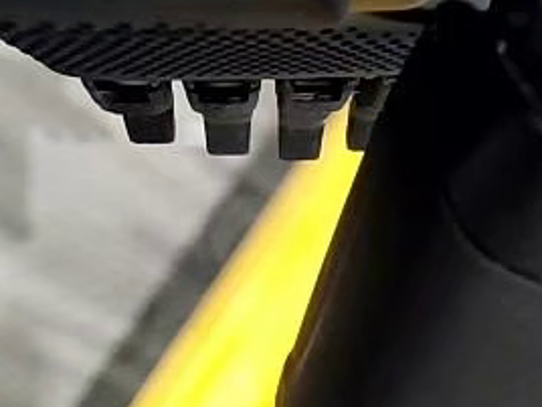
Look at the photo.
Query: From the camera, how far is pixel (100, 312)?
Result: 70.6cm.
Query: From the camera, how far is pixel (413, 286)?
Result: 6.4cm.
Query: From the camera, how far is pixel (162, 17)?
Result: 6.7cm.
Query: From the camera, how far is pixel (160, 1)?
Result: 6.3cm.
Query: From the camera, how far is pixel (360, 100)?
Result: 15.7cm.
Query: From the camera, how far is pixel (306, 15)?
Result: 6.4cm.
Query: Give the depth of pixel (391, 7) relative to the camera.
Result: Around 6.3cm.
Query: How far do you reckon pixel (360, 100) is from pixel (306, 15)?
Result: approx 9.6cm
